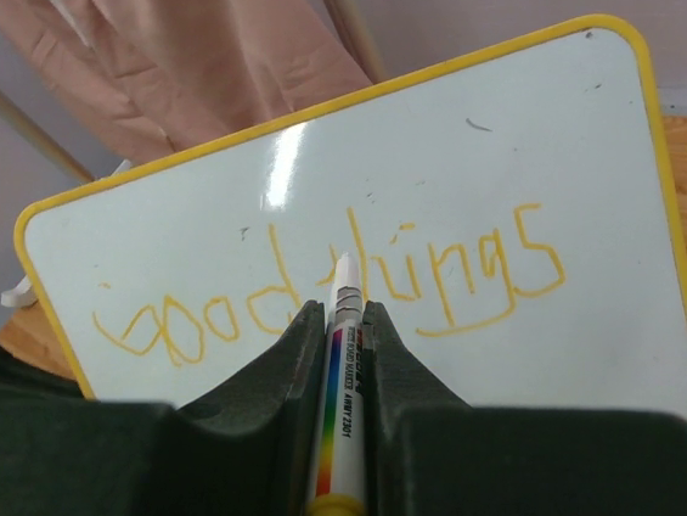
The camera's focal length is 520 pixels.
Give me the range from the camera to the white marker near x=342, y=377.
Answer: It's 10.5 centimeters away.
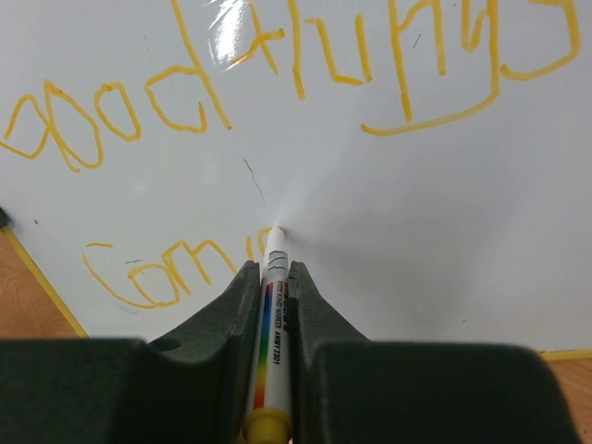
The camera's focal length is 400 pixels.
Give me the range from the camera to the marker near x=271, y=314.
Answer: It's 11.0 centimeters away.
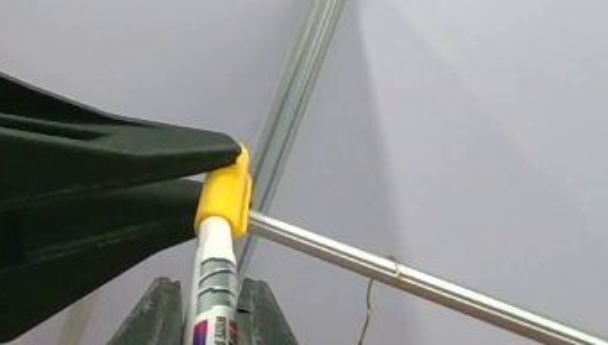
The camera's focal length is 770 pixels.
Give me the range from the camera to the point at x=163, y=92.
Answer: It's 81.9 centimeters away.
